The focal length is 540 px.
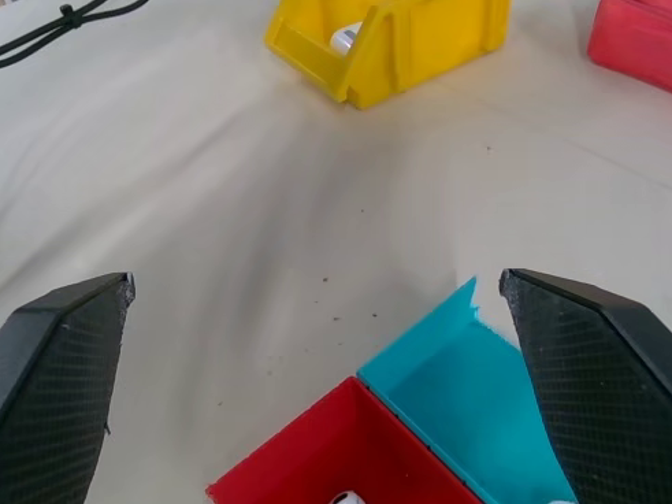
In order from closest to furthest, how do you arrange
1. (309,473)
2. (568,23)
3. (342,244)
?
(309,473)
(342,244)
(568,23)

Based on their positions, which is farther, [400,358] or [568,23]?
[568,23]

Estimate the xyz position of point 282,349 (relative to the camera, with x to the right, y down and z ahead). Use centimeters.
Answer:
(-2.8, 5.1, 28.0)

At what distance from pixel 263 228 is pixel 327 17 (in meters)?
0.227

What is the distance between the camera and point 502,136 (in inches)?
15.03

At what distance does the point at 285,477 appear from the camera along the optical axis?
22.8cm

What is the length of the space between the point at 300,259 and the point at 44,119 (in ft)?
1.003

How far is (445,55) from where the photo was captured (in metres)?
0.423

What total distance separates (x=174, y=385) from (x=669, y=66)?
385mm

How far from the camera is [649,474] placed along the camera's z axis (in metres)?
0.067

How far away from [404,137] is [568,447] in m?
0.326

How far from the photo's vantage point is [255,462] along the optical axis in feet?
0.692

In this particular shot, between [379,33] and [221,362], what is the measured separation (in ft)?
0.796

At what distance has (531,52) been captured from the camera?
1.469 feet

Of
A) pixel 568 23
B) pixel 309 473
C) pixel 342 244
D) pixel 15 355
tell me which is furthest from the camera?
pixel 568 23

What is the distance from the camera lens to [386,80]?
0.406 metres

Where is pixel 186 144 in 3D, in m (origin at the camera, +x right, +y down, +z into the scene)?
(-0.116, -0.084, 0.413)

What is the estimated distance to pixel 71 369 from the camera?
0.071 m

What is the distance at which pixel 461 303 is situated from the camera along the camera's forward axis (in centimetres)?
25.9

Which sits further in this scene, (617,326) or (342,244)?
(342,244)

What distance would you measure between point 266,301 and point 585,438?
235 mm

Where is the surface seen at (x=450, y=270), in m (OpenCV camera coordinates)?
(0.063, 0.010, 0.304)

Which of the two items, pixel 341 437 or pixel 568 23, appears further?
pixel 568 23
